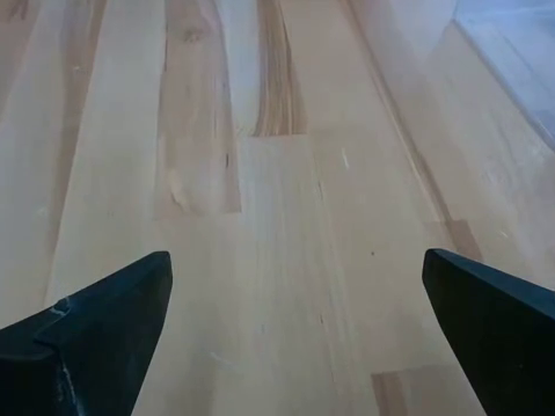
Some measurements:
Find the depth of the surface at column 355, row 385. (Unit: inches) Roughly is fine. 6 in
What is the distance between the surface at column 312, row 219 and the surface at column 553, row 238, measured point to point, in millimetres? 119 mm
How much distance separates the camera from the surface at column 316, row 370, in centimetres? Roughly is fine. 15 cm
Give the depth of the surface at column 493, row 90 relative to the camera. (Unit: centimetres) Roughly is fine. 24 cm
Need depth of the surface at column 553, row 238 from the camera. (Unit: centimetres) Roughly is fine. 19 cm
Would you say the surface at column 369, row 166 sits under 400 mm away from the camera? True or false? true
